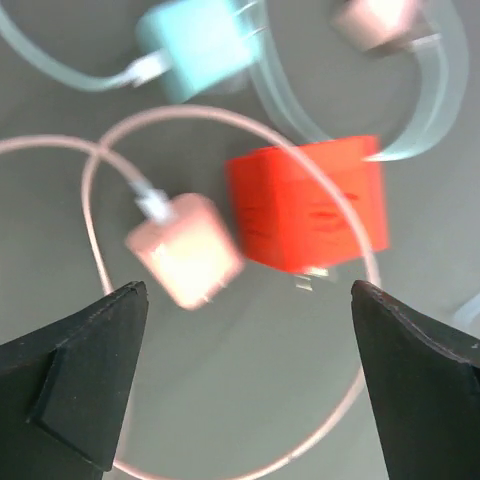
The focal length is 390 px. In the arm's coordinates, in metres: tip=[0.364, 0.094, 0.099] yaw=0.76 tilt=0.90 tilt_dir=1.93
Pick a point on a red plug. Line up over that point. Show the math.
Red plug: pixel (294, 230)
Going straight down, the gripper lands at: (202, 272)
Offset right in the picture: about 0.036 m
Offset up in the picture: about 0.021 m
Picture right, in the arm's axes = (cos(yaw), sin(yaw)) = (cos(0.76), sin(0.76)) = (0.725, 0.689)
Picture up, in the arm's axes = (-sin(yaw), cos(yaw)) = (-0.689, 0.725)
Move = offset right * picture right + offset up * picture up = 0.036 * (0.725, 0.689) + 0.021 * (-0.689, 0.725) = (0.012, 0.040) m
Goal = tip + move = (0.364, 0.094) + (0.012, 0.040) = (0.376, 0.134) m
Distance to move = sqrt(0.012^2 + 0.040^2) = 0.042 m
Lined up before moving (within 0.02 m)? 0.042 >= 0.02, so no
